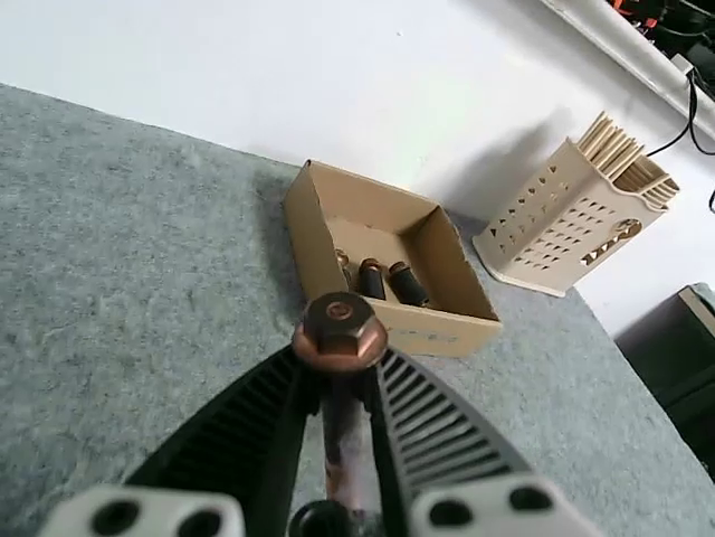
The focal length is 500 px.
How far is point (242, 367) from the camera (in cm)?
30.9
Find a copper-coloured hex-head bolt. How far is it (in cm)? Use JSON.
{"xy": [339, 338], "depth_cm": 11.2}
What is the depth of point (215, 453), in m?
0.09
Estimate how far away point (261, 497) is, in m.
0.08
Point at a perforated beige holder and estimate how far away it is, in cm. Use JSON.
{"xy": [572, 217], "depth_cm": 51.9}
